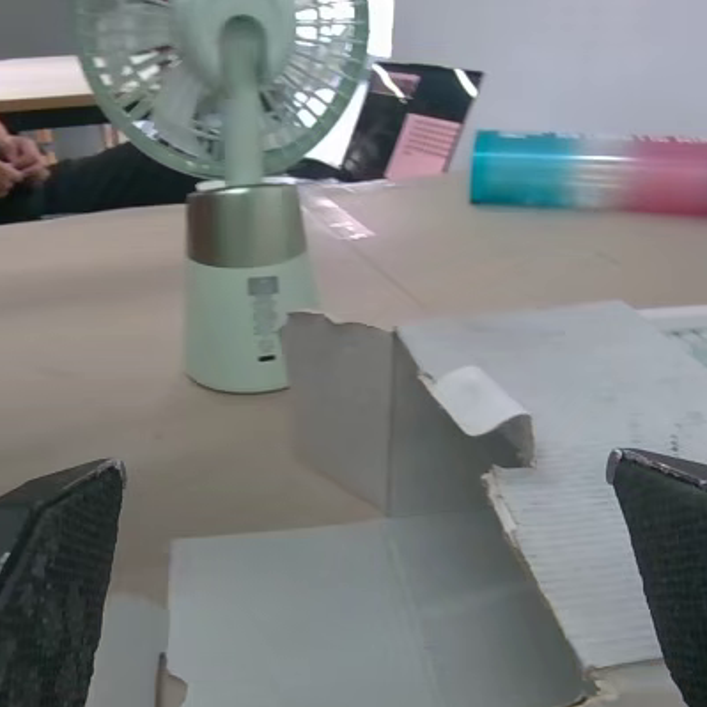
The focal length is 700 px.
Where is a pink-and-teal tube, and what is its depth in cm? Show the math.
Position in the image: (583, 172)
Opposite edges: (611, 207), (613, 136)
Size in pixels = √((613 − 611)² + (207 − 136)²) = 71 px
Physical size ≈ 5.8 cm
Distance = focal length × physical size ÷ size in pixels = 700 × 5.8 ÷ 71 = 57.2 cm
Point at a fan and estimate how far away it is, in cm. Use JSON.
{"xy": [225, 82], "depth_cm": 29.7}
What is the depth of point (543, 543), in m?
0.13
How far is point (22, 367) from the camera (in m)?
0.39
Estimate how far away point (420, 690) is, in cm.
20.2
